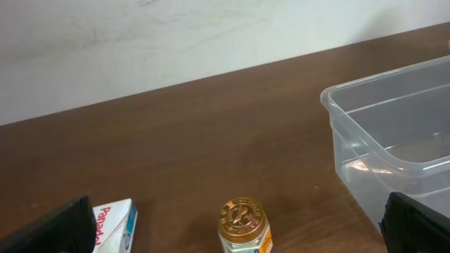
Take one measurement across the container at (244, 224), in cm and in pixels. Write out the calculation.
True size: about 3.9 cm
Edge pixels: (220, 238), (268, 228)
Apparent size = sqrt((268 - 220)^2 + (238 - 228)^2) = 49 px
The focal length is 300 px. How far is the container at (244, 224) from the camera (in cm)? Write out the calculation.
Depth = focal length * true size / apparent size = 300 * 3.9 / 49 = 23.9 cm
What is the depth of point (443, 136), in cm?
35.0
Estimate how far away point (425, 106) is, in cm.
33.0
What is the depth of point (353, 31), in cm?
64.7
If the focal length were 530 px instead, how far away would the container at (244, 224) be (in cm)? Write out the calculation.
Depth = focal length * true size / apparent size = 530 * 3.9 / 49 = 42.2 cm
